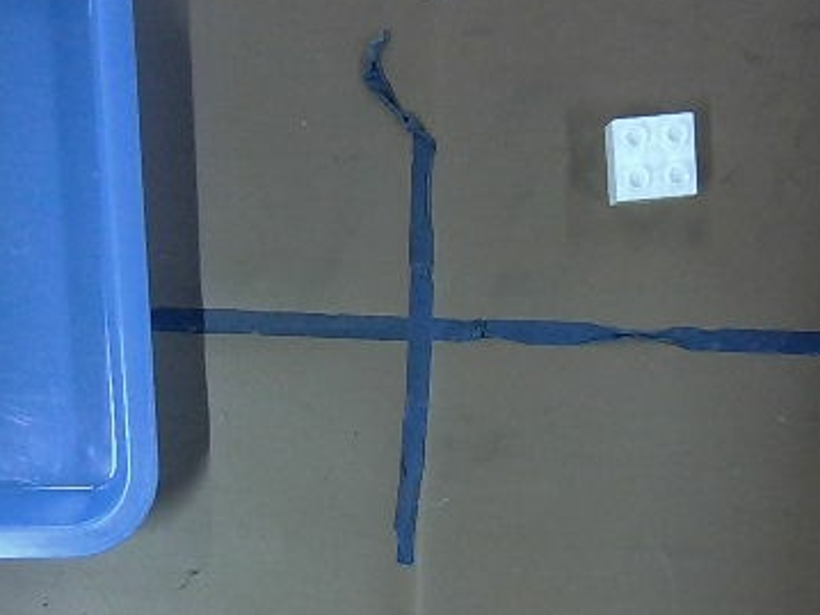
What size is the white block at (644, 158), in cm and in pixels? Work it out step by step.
Real size ~ 3.4 cm
Edge pixels: (608, 162), (694, 154)
Apparent size = sqrt((694 - 608)**2 + (162 - 154)**2) = 86 px
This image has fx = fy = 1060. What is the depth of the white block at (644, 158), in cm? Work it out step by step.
Depth = focal length * real size / apparent size = 1060 * 3.4 / 86 = 41.9 cm
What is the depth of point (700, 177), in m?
0.431
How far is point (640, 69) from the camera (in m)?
0.425
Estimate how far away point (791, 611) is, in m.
0.455
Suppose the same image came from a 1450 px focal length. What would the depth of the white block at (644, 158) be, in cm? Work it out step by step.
Depth = focal length * real size / apparent size = 1450 * 3.4 / 86 = 57.3 cm
